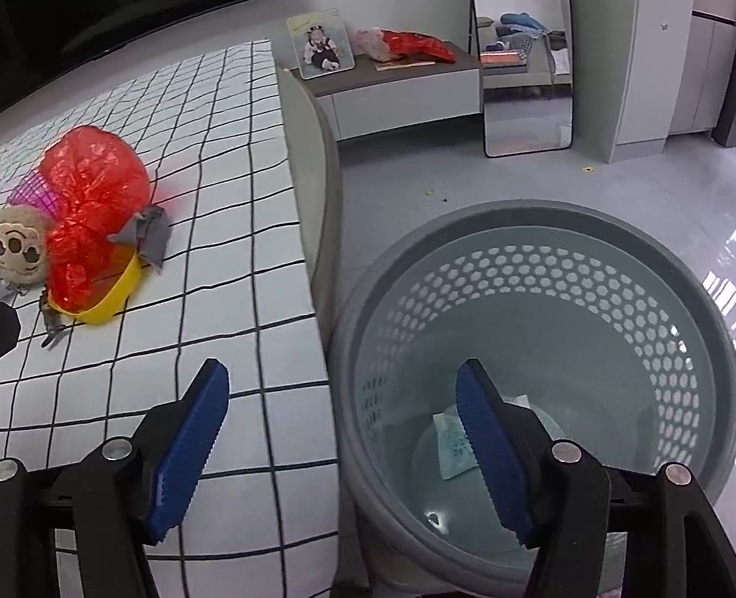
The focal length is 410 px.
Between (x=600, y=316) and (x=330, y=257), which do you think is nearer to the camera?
(x=330, y=257)

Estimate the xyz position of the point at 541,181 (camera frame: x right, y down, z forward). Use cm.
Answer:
(65.5, -42.7, 139.8)

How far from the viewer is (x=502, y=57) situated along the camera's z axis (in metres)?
1.271

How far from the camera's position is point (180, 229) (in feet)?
0.917

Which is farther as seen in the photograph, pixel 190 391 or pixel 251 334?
pixel 251 334

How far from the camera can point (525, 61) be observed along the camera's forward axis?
1.285 metres

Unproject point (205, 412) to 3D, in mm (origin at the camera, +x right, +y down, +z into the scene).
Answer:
(-40, 29, 96)

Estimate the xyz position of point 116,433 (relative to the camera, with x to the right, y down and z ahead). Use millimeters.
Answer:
(-132, 74, 182)

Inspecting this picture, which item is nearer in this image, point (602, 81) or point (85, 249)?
point (85, 249)

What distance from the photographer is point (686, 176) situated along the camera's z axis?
1.336m

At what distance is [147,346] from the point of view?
8.47 inches

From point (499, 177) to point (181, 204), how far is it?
53.41 inches

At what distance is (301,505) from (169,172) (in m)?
0.305

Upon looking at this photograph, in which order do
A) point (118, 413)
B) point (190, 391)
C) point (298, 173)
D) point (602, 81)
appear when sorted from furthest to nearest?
point (602, 81), point (298, 173), point (118, 413), point (190, 391)

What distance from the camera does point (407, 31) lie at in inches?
51.75

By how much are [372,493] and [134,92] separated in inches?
27.11

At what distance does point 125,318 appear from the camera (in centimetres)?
23.3

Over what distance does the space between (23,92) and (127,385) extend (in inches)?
65.30

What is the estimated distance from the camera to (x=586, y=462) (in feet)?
0.234

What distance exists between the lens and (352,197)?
144.0 cm

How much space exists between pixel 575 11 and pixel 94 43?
71.21 inches

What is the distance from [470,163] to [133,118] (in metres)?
1.296

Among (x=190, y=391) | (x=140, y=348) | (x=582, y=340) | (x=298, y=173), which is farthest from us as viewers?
(x=582, y=340)
